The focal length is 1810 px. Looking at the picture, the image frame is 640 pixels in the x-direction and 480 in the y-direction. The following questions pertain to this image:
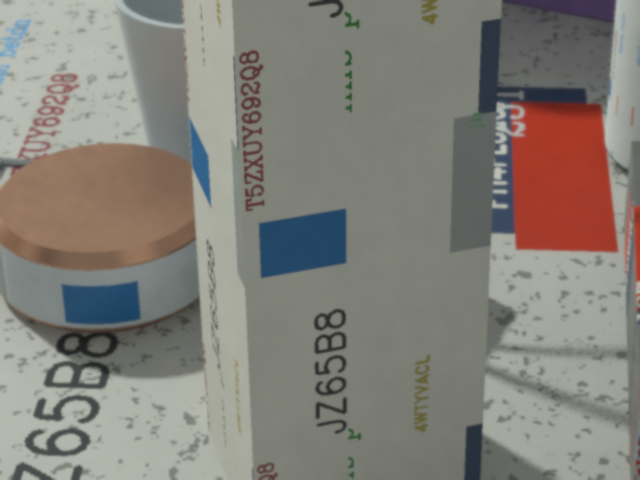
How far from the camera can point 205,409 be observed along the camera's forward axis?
0.616 m

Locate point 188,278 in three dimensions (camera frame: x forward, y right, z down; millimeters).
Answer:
(654, -48, 14)

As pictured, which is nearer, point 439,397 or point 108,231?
point 439,397

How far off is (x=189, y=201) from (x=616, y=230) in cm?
17.0

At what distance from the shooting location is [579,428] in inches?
23.79

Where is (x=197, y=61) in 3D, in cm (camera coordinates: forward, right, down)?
(51.1, -3.5, -5.1)

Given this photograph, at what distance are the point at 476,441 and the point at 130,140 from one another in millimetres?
273

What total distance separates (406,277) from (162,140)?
238 millimetres

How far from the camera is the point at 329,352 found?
52.0 centimetres

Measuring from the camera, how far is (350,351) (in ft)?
1.712

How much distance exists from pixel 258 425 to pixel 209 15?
12.3 centimetres

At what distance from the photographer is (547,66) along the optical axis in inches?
32.36

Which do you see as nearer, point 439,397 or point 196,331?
point 439,397

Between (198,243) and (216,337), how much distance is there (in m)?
0.030

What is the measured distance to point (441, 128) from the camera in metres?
0.490

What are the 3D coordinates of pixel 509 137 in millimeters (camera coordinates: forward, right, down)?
(768, 81, -44)

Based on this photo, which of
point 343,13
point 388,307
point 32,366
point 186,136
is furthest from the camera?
point 186,136

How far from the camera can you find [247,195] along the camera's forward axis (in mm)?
483

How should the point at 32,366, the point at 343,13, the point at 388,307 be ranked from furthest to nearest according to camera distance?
the point at 32,366
the point at 388,307
the point at 343,13

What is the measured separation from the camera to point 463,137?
1.619ft

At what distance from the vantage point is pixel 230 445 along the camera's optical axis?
22.32 inches

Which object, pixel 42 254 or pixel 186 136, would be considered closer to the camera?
pixel 42 254

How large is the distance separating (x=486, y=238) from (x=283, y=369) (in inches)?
2.72
